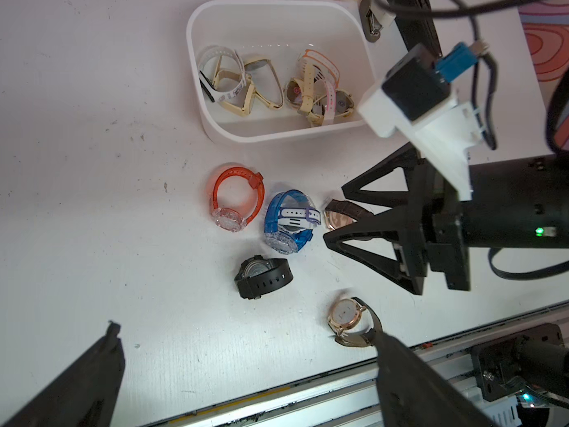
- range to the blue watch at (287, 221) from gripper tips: 9.6 inches
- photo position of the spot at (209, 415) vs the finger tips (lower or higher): lower
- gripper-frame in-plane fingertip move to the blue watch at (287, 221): right 2.0 inches / down 3.5 inches
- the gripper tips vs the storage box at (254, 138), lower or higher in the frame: lower
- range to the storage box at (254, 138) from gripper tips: 9.6 inches
